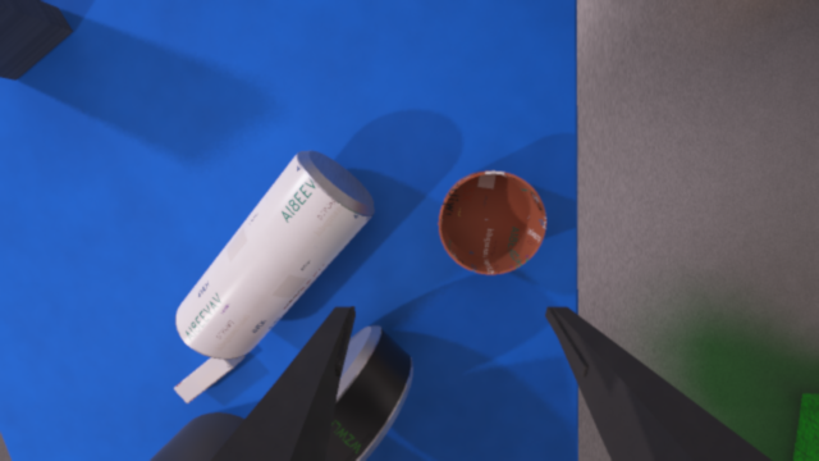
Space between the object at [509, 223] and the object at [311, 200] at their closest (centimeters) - 3.8 centimetres
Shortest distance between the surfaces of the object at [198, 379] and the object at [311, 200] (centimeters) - 2.8 centimetres
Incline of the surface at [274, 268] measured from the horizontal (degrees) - 19 degrees
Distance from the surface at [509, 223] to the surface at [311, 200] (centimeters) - 11.8 centimetres
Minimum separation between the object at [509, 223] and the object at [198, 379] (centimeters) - 18.1 centimetres
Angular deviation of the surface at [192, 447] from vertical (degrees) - 0 degrees
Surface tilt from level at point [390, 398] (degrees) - 59 degrees
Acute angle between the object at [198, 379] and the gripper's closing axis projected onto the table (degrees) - 39 degrees
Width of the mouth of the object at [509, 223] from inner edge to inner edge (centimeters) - 5.3 centimetres
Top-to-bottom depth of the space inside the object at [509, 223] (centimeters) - 3.0 centimetres
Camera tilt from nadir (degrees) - 14 degrees
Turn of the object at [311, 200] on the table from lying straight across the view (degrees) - 47 degrees
